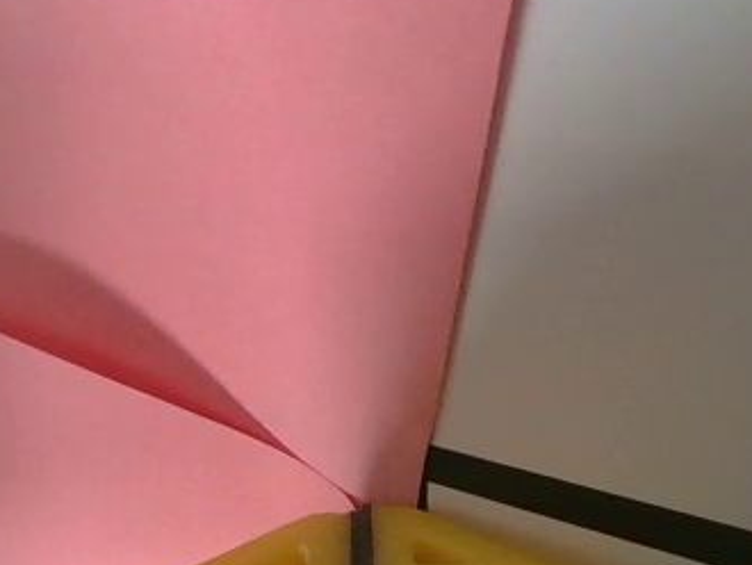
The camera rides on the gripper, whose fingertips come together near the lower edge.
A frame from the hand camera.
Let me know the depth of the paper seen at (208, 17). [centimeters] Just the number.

10.0

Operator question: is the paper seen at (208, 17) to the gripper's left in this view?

Yes.

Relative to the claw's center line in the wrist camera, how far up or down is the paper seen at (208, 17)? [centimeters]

up by 4.9

